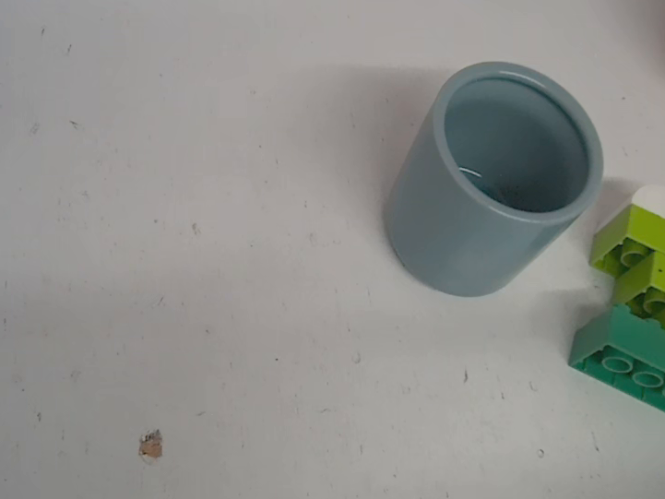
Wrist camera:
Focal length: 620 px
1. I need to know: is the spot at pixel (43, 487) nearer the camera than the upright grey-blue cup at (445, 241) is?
Yes.
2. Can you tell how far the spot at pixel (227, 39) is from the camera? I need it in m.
About 0.353m.
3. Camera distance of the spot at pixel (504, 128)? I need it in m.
About 0.302m.
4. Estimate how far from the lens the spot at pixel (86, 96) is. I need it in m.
About 0.314m.
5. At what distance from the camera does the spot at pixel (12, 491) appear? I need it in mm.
About 226mm.
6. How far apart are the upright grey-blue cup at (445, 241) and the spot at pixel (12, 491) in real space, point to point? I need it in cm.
About 20.3cm.
